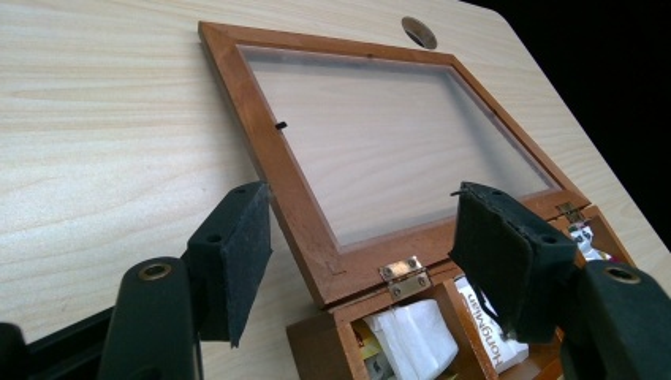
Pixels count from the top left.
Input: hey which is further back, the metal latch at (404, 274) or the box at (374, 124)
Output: The box
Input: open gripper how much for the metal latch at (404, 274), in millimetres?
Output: 15 millimetres
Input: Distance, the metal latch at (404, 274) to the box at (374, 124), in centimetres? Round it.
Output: 15 centimetres
